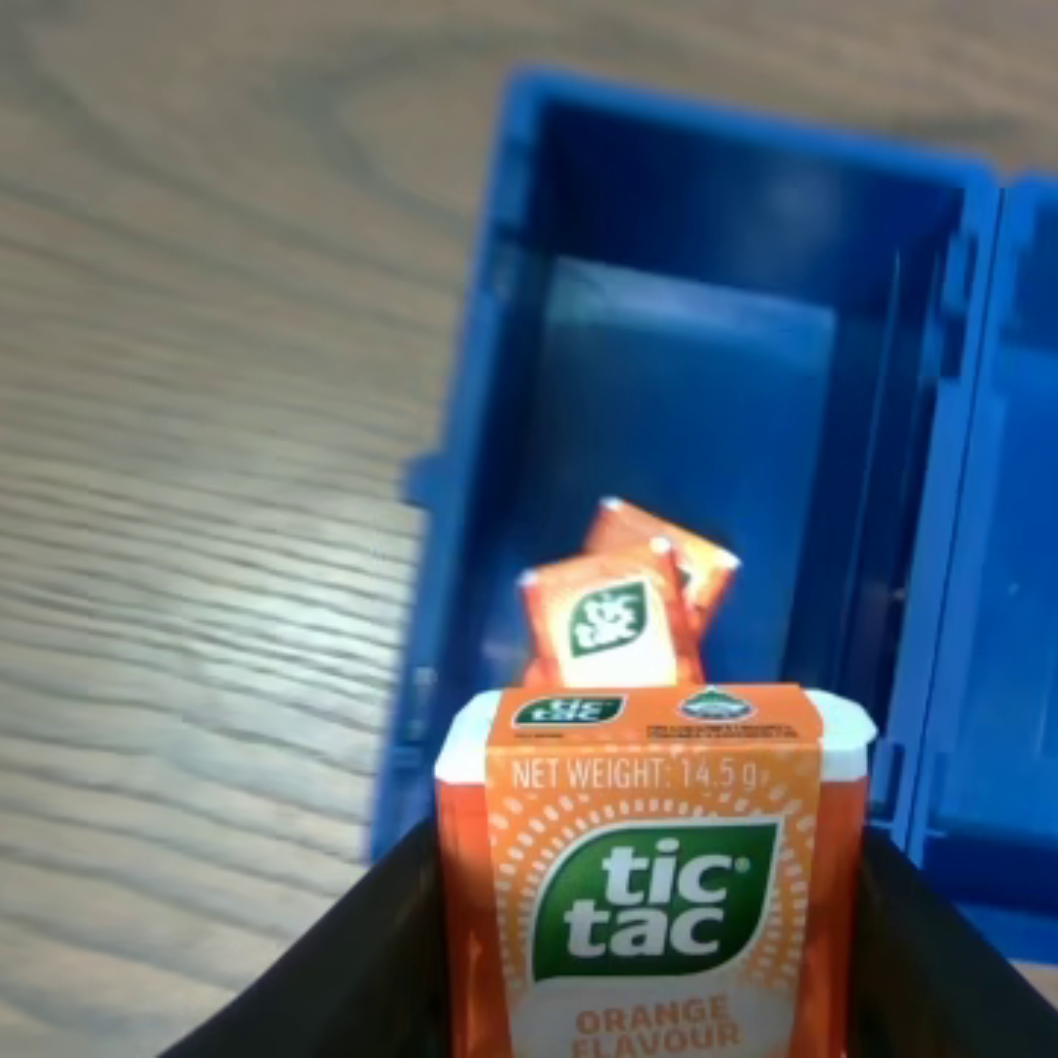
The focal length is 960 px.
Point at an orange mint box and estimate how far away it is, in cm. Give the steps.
Position in the image: (648, 806)
Edge pixels: (445, 871), (853, 871)
Span in pixels = 853 − 445 = 408 px
Physical span ≈ 3.3 cm
Distance = focal length × physical span / span in pixels = 960 × 3.3 / 408 = 7.8 cm
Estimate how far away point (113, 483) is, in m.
0.26
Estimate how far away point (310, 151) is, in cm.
26.5
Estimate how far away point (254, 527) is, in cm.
25.7
